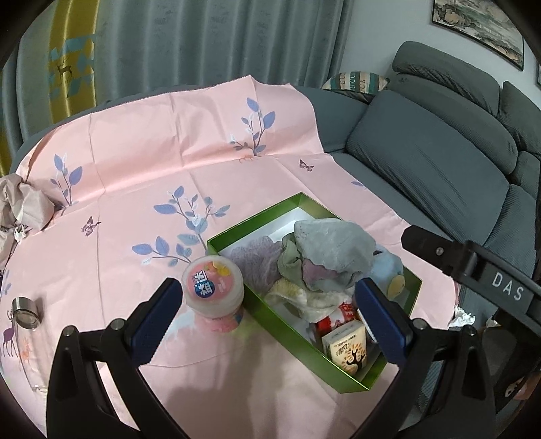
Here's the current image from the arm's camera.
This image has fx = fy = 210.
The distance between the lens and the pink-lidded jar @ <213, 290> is 18.3 cm.
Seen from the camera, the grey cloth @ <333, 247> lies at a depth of 24.8 cm.
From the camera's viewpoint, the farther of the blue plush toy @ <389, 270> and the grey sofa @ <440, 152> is the grey sofa.
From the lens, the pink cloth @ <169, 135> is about 46.4 cm away.
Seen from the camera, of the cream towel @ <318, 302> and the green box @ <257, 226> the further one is the green box.
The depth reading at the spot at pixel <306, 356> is 19.8 cm.
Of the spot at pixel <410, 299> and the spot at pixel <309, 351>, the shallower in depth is the spot at pixel <309, 351>.
